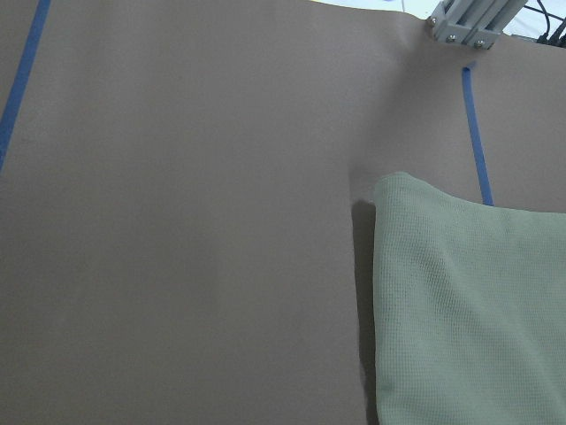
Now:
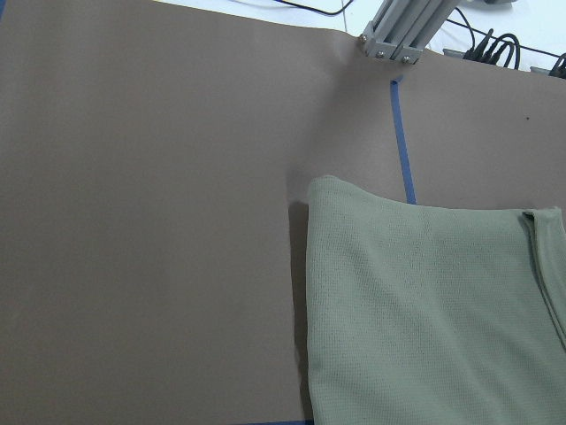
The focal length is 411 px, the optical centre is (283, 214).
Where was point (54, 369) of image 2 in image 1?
[102, 382]
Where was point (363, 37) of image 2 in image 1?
[431, 20]
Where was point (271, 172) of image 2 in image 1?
[334, 168]
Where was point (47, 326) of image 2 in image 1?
[95, 333]
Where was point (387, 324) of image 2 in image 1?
[465, 342]
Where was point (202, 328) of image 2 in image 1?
[261, 341]
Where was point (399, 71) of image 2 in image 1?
[471, 57]
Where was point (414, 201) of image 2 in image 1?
[491, 202]
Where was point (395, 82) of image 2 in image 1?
[468, 69]
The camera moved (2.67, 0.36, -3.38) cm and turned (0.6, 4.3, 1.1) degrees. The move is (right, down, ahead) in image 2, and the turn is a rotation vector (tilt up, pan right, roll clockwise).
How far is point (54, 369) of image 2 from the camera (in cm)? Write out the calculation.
Match in image 1: (102, 382)
Lens distortion: small
With the camera's turn undone = (102, 382) rotated by (-0.6, -4.3, -1.1) degrees = (66, 397)
Parallax in y = 397 - 369 = 28 px
Pixels from centre = 397 - 214 = 183 px
Depth = (focal length * move down - pixels from centre * move ahead) / parallax = (411 * 0.36 - 183 * (-3.38)) / 28 = (147.96 - (-618.54)) / 28 = 766.5 / 28 = 27.4 cm
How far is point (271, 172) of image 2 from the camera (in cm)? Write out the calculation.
Match in image 1: (334, 168)
Lens distortion: small
With the camera's turn undone = (334, 168) rotated by (-0.6, -4.3, -1.1) degrees = (302, 172)
Parallax in x = 302 - 271 = 31 px
Pixels from centre = 302 - 283 = 19 px
Depth = (focal length * move right - pixels from centre * move ahead) / parallax = (411 * 2.67 - 19 * (-3.38)) / 31 = (1097.37 - (-64.22)) / 31 = 1161.59 / 31 = 37.5 cm
